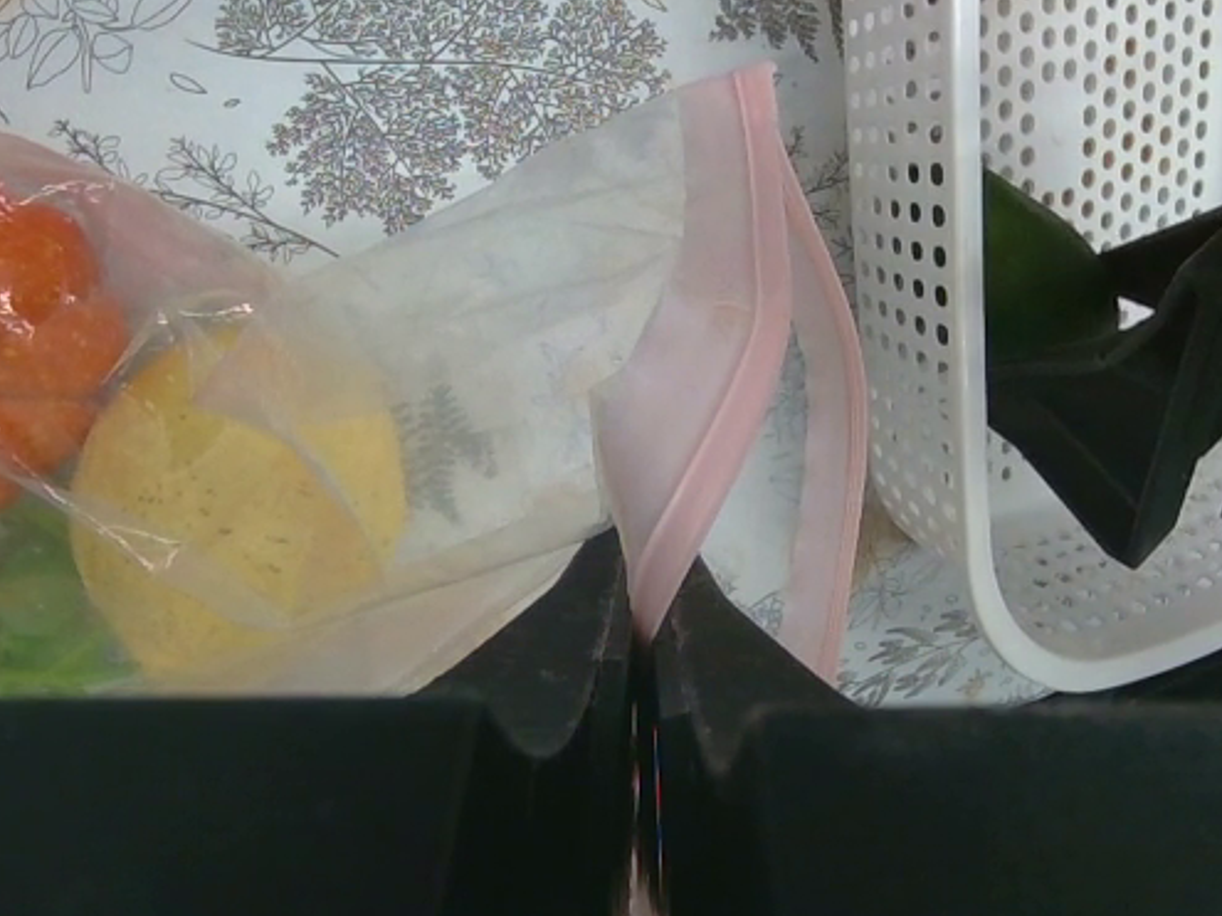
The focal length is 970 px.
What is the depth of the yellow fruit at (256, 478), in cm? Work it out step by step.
Physical size ≈ 8.9 cm
Edge pixels: (80, 566), (387, 413)
Apparent size = √((387 − 80)² + (566 − 413)²) = 343 px
Depth = focal length × physical size ÷ apparent size = 970 × 8.9 ÷ 343 = 25.2 cm
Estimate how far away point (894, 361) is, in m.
0.32
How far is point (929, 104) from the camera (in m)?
0.26
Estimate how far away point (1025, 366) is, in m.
0.28
